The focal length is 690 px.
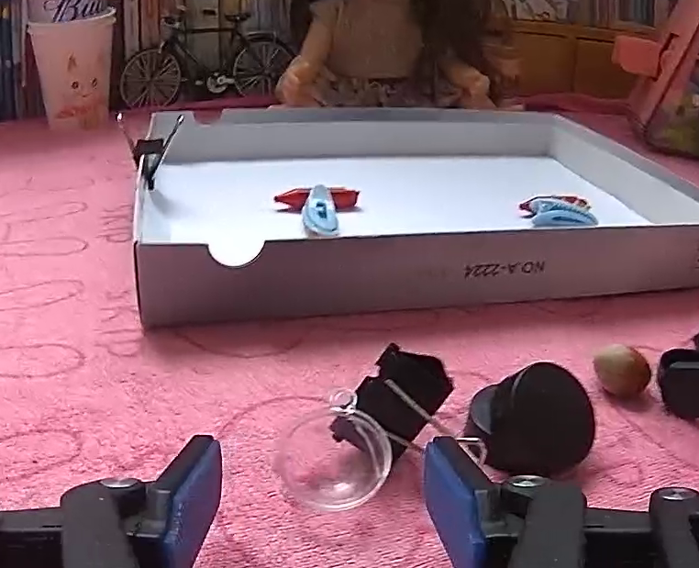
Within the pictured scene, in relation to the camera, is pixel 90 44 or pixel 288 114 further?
pixel 90 44

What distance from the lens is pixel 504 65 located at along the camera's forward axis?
0.631m

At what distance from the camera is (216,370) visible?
23.7cm

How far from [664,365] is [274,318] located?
0.488 feet

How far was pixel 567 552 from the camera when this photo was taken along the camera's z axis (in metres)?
0.080

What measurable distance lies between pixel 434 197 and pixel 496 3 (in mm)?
272

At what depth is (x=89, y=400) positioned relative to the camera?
0.706 feet

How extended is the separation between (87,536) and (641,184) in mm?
400

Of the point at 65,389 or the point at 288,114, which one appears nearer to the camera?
the point at 65,389

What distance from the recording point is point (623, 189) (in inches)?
16.57

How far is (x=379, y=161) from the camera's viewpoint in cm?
46.2

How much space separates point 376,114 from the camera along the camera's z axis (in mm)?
473

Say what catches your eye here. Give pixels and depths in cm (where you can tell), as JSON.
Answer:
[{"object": "shallow white box tray", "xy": [425, 282], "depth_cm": 27.3}, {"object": "black round cap", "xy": [535, 419], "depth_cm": 18.8}, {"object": "black binder clip", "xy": [406, 392], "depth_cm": 18.9}, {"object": "doll", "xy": [388, 2], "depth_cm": 55.4}, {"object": "nut", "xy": [622, 369], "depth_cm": 22.8}, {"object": "clear dome", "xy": [333, 467]}]

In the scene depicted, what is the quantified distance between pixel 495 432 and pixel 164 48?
52.9 centimetres

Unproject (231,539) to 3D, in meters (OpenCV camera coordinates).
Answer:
(-0.031, 0.067, 0.169)

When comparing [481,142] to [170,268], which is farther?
[481,142]

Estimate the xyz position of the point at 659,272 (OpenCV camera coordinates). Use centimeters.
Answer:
(14.8, -0.5, 30.3)

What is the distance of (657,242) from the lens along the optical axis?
29.5 cm
